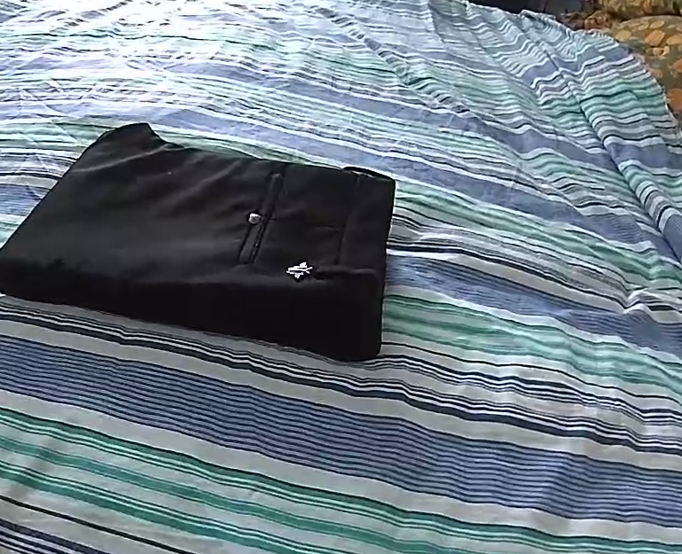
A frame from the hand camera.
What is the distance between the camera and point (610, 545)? 0.337 meters
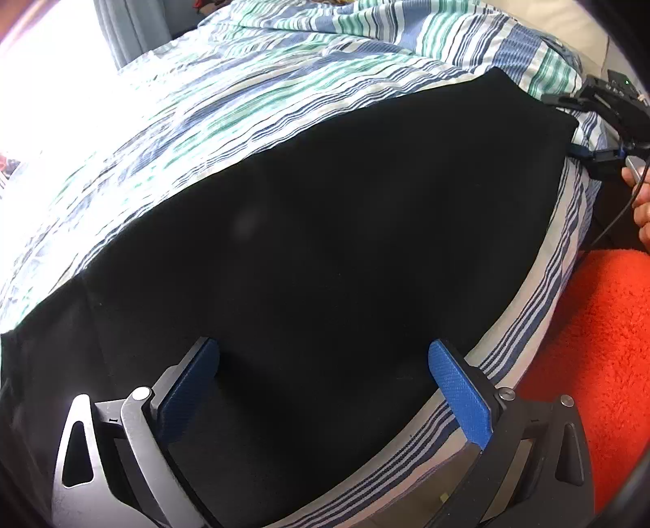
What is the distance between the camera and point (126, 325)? 0.112 meters
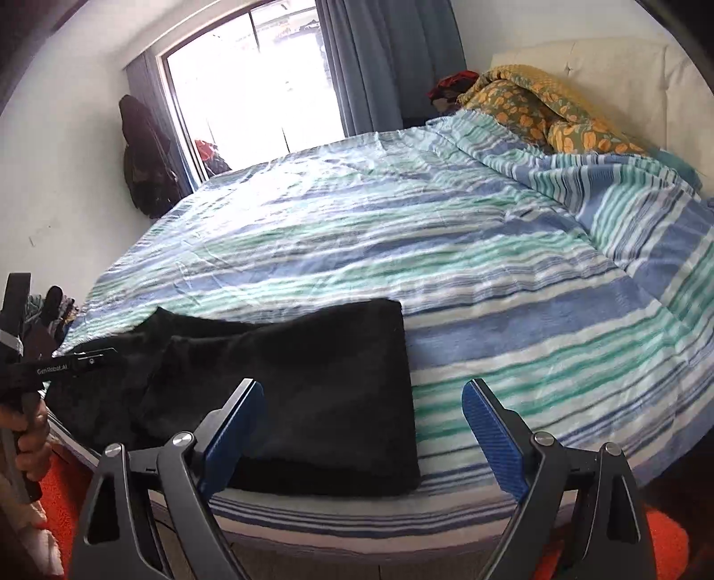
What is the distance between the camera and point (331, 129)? 2.183 meters
